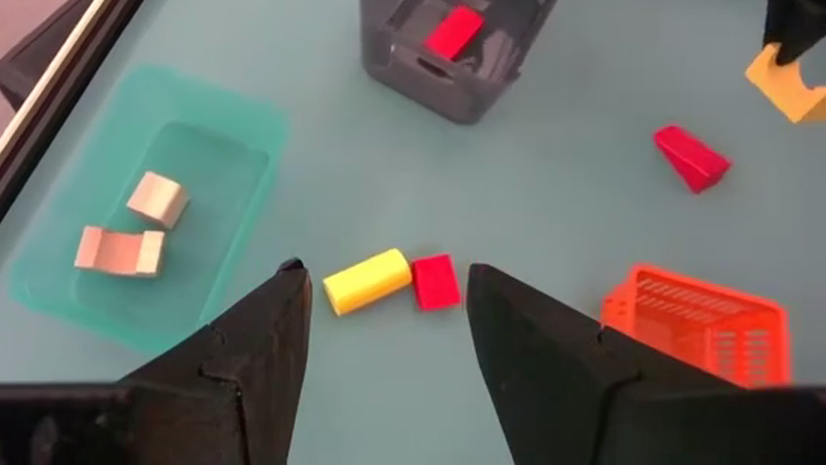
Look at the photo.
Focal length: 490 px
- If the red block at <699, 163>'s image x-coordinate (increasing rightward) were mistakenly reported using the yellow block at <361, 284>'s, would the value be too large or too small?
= too small
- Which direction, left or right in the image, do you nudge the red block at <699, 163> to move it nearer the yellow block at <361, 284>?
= left
